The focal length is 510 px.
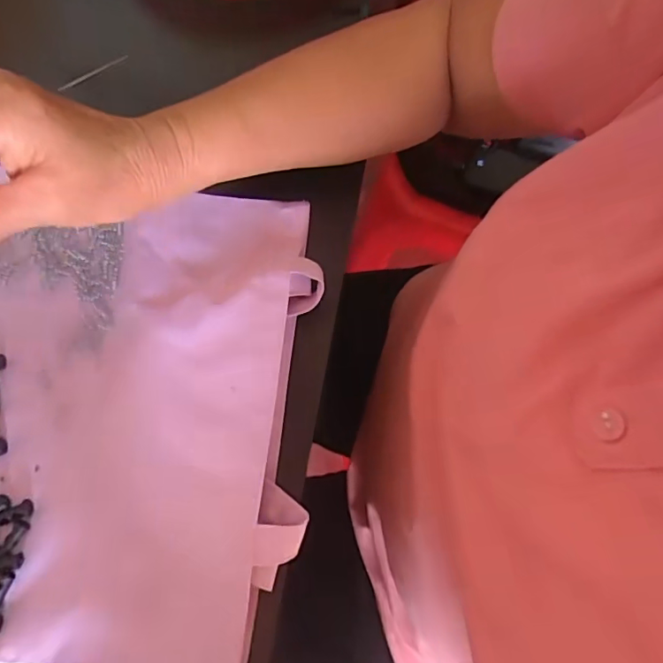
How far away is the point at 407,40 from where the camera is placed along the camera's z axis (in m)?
0.31

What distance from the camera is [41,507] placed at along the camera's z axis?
0.905ft

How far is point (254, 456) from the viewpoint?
0.894 feet

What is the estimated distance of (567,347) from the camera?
0.23m

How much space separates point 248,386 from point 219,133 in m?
0.14

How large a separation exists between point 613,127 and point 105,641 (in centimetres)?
32.3

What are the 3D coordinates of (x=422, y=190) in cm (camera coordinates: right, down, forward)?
(11.8, -18.8, 65.4)

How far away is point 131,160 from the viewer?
229mm

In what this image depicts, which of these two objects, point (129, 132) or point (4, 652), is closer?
point (129, 132)

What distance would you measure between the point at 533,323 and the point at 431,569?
14.6 cm

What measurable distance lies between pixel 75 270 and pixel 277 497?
184 mm

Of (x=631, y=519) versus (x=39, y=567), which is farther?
(x=39, y=567)

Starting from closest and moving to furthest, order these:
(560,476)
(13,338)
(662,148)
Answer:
1. (662,148)
2. (560,476)
3. (13,338)

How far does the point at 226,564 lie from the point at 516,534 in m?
0.13

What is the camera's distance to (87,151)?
0.21m

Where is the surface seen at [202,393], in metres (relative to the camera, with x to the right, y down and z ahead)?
(-0.069, 0.030, 0.282)

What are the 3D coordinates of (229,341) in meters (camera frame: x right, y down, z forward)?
(-0.057, 0.003, 0.287)

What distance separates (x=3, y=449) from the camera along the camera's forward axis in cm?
28.5

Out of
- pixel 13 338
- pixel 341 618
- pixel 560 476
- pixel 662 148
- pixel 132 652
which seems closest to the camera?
pixel 662 148

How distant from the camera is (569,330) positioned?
9.17 inches

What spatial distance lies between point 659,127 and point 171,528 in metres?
0.28

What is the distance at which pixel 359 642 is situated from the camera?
0.48 meters

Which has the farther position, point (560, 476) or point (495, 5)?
point (495, 5)
